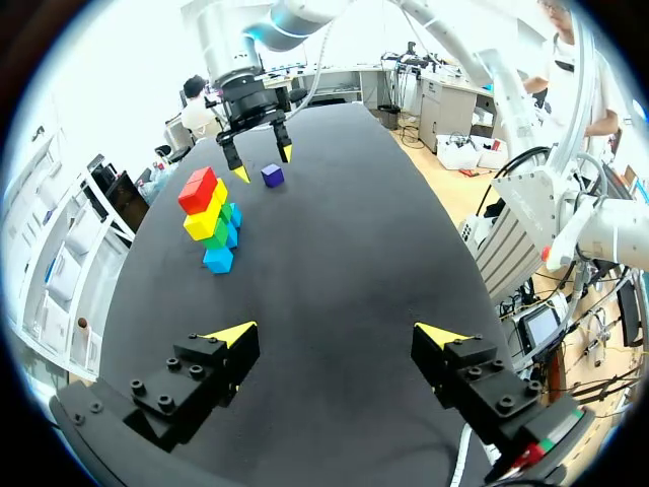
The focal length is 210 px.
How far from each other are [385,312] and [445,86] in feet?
6.475

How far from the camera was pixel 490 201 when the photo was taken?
1.387 meters

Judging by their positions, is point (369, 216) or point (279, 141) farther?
point (279, 141)

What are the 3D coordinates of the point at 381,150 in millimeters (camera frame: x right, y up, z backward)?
(106, 219, -435)

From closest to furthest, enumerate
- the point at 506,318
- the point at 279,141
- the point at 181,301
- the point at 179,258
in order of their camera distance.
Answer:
the point at 181,301 → the point at 179,258 → the point at 279,141 → the point at 506,318

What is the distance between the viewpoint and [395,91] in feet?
6.593

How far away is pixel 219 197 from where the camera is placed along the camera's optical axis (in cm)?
26.6

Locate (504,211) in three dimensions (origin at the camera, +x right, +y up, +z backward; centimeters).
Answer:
(45.6, 9.9, -43.3)

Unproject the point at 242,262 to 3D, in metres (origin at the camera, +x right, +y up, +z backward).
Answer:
(-0.131, -0.020, -0.287)

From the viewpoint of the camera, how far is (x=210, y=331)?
0.742ft

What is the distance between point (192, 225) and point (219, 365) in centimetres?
21.9

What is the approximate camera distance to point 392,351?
0.648ft

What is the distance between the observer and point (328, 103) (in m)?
2.320

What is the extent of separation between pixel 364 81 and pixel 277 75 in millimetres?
1151

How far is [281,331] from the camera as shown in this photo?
0.223 metres

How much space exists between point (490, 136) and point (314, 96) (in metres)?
2.216

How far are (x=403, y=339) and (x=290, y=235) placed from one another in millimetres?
206

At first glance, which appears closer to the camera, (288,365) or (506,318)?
(288,365)

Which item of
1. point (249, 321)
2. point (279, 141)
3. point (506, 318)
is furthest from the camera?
point (506, 318)

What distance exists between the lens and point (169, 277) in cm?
28.3

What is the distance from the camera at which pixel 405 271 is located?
253 mm

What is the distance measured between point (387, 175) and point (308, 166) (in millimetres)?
161

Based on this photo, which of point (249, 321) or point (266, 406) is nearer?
point (266, 406)
